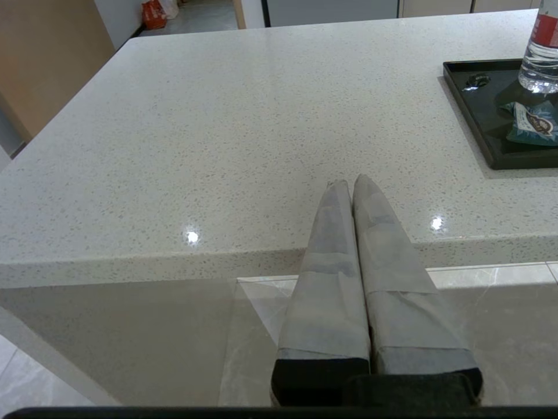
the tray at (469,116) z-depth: 0.44 m.
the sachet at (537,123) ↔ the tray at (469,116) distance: 0.07 m.
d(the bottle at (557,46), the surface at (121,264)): 0.54 m.
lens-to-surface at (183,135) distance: 0.50 m.
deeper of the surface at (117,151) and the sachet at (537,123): The surface at (117,151).
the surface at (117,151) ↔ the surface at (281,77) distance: 0.27 m.
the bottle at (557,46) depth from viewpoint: 0.43 m.
